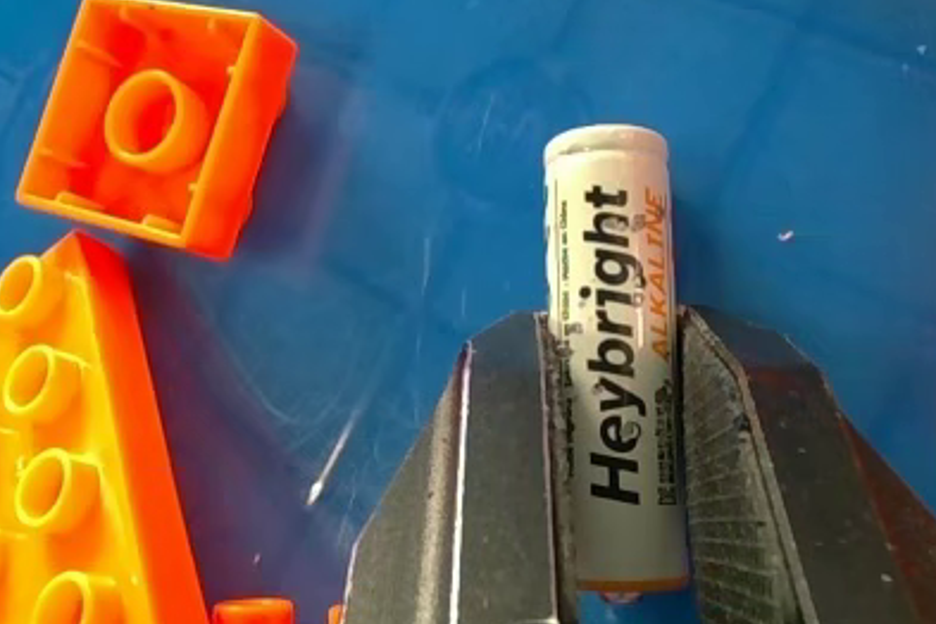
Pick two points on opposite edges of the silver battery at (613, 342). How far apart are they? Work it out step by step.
Real size ≈ 4.8 cm
Opposite edges: (602, 127), (627, 596)
Size in pixels = √((627 − 602)² + (596 − 127)²) = 470 px
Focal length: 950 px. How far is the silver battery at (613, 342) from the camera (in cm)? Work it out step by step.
Depth = focal length × real size ÷ size in pixels = 950 × 4.8 ÷ 470 = 9.7 cm
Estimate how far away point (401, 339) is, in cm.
12.6
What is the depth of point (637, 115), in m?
0.122
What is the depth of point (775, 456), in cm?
6.9
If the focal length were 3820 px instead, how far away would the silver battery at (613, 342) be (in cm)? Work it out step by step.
Depth = focal length × real size ÷ size in pixels = 3820 × 4.8 ÷ 470 = 39.0 cm
